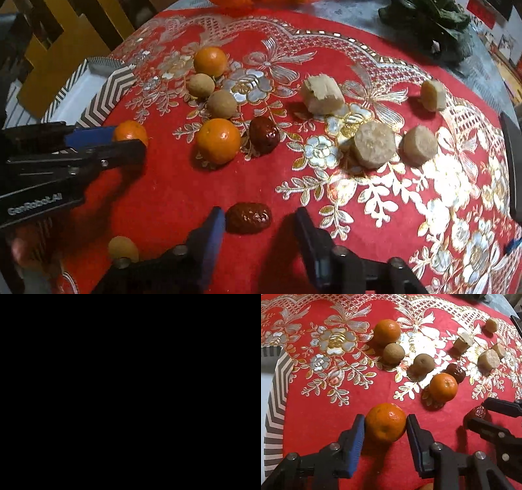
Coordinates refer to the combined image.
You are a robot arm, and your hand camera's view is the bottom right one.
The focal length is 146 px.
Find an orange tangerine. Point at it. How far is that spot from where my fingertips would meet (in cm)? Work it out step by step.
Where the fingertips would meet: at (385, 418), depth ≈ 13.1 cm
Orange tangerine: at (385, 422), depth ≈ 10.5 cm
Ahead = object depth - fingertip depth = 10.5 - 13.1 = -2.6 cm
Right of the fingertips ≈ 0.0 cm
Down from the fingertips ≈ -0.4 cm
Total distance = sqrt(ahead^2 + right^2 + down^2) = sqrt((-2.6)^2 + 0.0^2 + (-0.4)^2) = 2.6 cm
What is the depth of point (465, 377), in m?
0.181
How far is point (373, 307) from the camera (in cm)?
21.2
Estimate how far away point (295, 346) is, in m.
0.170
